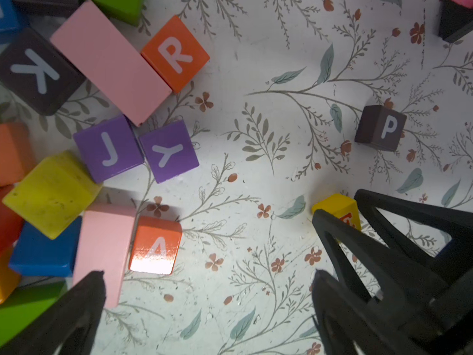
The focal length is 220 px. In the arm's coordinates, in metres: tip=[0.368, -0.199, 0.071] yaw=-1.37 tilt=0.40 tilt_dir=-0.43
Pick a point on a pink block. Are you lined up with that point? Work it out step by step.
Pink block: at (91, 43)
Spot straight below the gripper: (191, 217)
Gap right in the image ≈ -0.054 m
Gap up in the image ≈ 0.105 m
Image right, in the arm's axes = (cos(yaw), sin(yaw)) = (cos(-1.37), sin(-1.37)) = (0.199, -0.980)
Image up, in the arm's axes = (-sin(yaw), cos(yaw)) = (0.980, 0.199)
Move = gap right × image right + gap up × image up = -0.054 × (0.199, -0.980) + 0.105 × (0.980, 0.199) = (0.092, 0.074) m
Target = tip + move = (0.368, -0.199) + (0.092, 0.074) = (0.460, -0.125) m
Length of the move = √(0.092² + 0.074²) = 0.118 m
Lined up (within 0.02 m)? 0.118 ≥ 0.02, so no
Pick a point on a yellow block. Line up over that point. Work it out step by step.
Yellow block: at (57, 191)
Spot straight below the gripper: (191, 217)
Gap right in the image ≈ -0.071 m
Gap up in the image ≈ 0.033 m
Image right, in the arm's axes = (cos(yaw), sin(yaw)) = (cos(-1.37), sin(-1.37)) = (0.199, -0.980)
Image up, in the arm's axes = (-sin(yaw), cos(yaw)) = (0.980, 0.199)
Move = gap right × image right + gap up × image up = -0.071 × (0.199, -0.980) + 0.033 × (0.980, 0.199) = (0.018, 0.076) m
Target = tip + move = (0.368, -0.199) + (0.018, 0.076) = (0.386, -0.123) m
Length of the move = √(0.018² + 0.076²) = 0.078 m
Lined up to begin with (within 0.02 m)? 0.078 ≥ 0.02, so no
